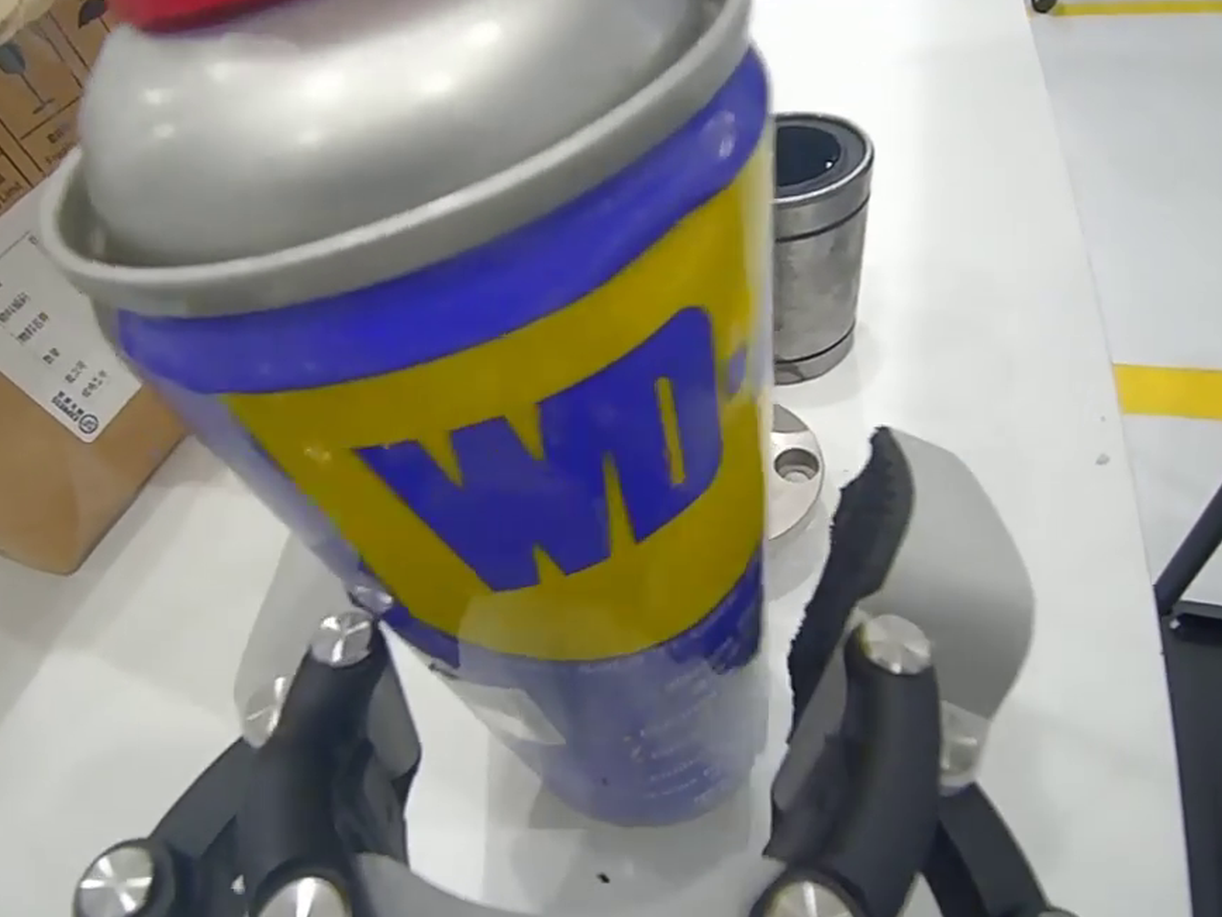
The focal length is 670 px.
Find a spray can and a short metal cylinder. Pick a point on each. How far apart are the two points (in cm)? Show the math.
Spray can: at (414, 192), depth ≈ 4.6 cm
Short metal cylinder: at (820, 155), depth ≈ 19.9 cm
Gap across the image ≈ 11.2 cm
Depth gap = 19.9 − 4.6 = 15.3 cm
Straight-line distance = √(gap across the image² + depth gap²) = √(11.2² + 15.3²) = 19.0 cm
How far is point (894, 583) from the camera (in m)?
0.082
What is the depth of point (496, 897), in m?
0.157
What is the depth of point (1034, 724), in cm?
15.2
